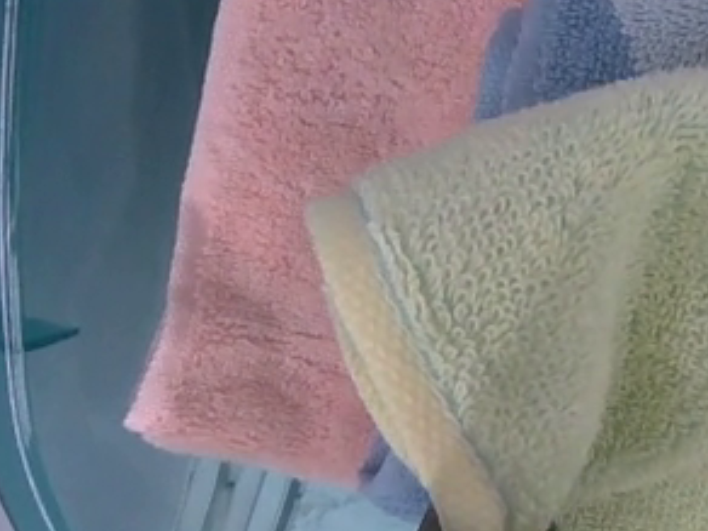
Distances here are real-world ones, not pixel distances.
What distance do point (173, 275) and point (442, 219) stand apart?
10.5 centimetres

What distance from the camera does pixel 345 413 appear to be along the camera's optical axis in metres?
0.226

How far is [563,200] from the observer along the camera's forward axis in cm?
12.2

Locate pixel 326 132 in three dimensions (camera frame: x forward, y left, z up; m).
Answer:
(0.209, 0.005, 0.027)

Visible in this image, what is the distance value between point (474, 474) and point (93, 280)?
0.123 metres

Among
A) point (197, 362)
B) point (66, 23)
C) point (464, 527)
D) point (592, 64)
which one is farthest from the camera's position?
point (197, 362)

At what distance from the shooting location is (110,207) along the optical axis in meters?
0.213

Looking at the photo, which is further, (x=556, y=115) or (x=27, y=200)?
(x=27, y=200)

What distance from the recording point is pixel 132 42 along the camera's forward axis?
0.661ft

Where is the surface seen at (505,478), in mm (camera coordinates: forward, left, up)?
(117, -19, -27)

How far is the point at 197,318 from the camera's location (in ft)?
0.707

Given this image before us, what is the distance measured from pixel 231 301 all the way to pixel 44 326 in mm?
39

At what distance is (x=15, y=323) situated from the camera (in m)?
0.207

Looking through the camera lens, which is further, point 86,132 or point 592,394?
point 86,132

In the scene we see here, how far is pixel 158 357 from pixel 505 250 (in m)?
0.113

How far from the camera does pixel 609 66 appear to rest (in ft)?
0.517

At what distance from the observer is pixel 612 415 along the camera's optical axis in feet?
0.445

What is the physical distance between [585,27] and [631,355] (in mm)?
57

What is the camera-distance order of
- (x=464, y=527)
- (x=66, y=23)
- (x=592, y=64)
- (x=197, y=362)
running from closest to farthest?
(x=464, y=527)
(x=592, y=64)
(x=66, y=23)
(x=197, y=362)

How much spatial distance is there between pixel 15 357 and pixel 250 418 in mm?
51

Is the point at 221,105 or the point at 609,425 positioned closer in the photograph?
the point at 609,425

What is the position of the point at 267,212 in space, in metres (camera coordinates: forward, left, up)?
(0.215, 0.018, 0.011)

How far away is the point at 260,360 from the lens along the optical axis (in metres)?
0.224
